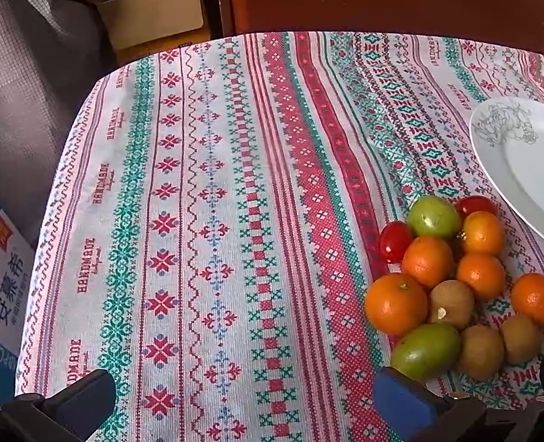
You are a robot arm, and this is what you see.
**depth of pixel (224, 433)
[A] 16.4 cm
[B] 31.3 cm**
[A] 16.4 cm

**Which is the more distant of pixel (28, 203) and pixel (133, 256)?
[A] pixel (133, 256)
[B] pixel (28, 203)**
[B] pixel (28, 203)

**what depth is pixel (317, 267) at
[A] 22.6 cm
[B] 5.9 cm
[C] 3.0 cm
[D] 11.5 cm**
[A] 22.6 cm

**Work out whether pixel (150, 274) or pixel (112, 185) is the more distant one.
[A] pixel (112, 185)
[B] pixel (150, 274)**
[A] pixel (112, 185)

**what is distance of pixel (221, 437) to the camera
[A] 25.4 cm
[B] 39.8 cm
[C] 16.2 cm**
[C] 16.2 cm

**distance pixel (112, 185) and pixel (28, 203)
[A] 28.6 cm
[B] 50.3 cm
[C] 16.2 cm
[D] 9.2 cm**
[A] 28.6 cm

